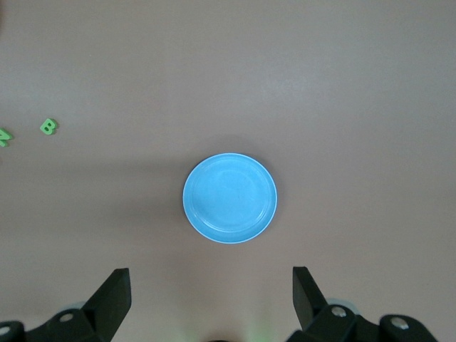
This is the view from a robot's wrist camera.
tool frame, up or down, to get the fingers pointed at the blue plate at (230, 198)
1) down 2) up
1) down

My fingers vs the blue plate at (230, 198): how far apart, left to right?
right 1.7 cm

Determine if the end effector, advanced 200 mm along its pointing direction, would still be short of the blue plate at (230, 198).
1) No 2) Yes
2) Yes

